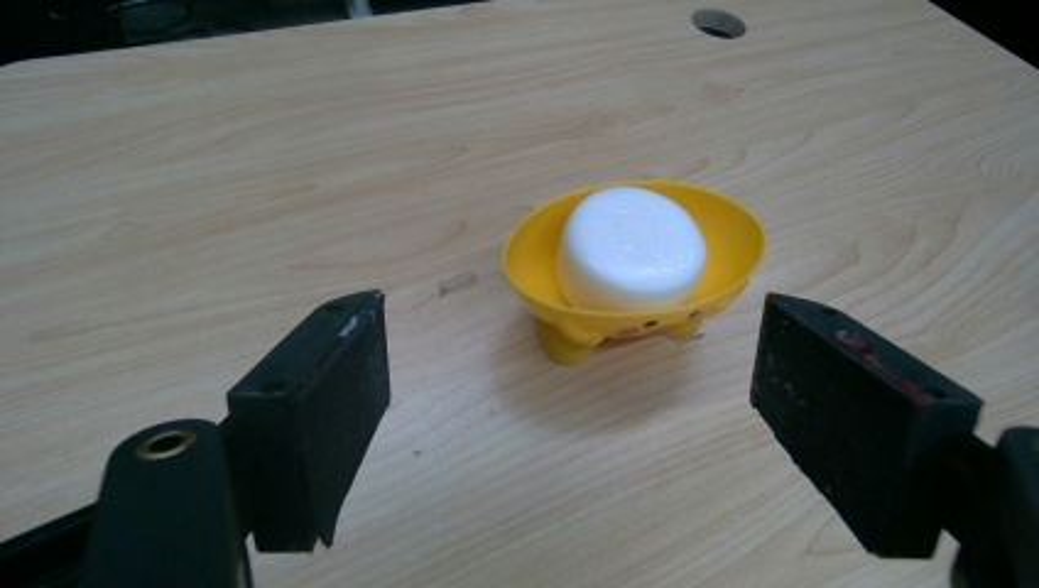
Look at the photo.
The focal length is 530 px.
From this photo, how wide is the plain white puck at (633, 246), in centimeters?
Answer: 6.3 centimeters
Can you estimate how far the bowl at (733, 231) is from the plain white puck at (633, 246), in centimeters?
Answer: 6.4 centimeters
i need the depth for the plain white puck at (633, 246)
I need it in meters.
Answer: 0.230 meters
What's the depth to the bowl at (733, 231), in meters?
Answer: 0.260 meters
